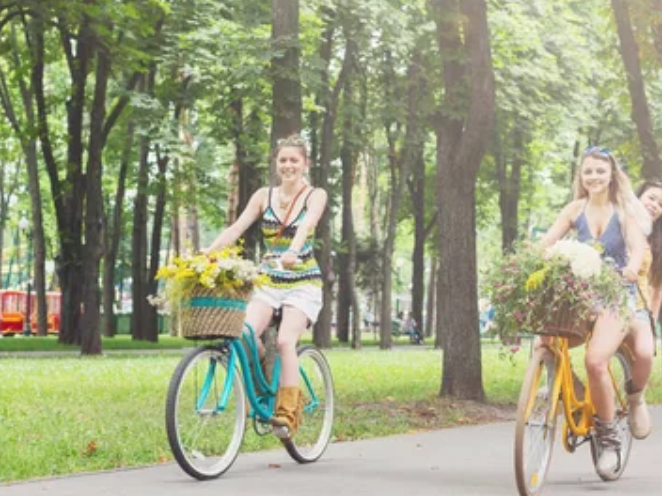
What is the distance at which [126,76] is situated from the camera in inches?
1334

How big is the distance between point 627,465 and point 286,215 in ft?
9.92

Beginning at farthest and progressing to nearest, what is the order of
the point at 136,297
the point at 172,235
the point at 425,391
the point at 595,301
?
the point at 172,235
the point at 136,297
the point at 425,391
the point at 595,301

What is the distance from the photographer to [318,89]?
25.4 m

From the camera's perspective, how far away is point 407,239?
72032 mm

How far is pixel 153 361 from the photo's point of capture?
26797 millimetres

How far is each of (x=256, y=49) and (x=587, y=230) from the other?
6.71m

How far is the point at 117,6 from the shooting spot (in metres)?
25.7

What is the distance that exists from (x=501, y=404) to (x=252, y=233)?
17013 millimetres

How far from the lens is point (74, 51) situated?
113ft

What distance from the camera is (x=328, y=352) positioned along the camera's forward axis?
35288mm

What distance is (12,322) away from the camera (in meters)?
60.6

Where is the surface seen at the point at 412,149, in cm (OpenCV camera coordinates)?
(219, -264, 3950)

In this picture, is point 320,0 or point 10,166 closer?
point 320,0

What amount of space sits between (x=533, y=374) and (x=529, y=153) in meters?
35.0

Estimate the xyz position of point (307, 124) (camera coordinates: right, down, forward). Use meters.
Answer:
(-0.62, -3.23, 38.86)

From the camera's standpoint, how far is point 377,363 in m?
26.9

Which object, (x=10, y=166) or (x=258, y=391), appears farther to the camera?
(x=10, y=166)

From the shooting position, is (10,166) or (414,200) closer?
(414,200)

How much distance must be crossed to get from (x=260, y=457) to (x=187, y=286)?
210 cm

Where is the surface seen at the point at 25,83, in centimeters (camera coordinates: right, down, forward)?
(-741, -400, 3628)

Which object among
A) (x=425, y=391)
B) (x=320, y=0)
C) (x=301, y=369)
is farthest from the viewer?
(x=320, y=0)

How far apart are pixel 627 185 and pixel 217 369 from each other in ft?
8.93
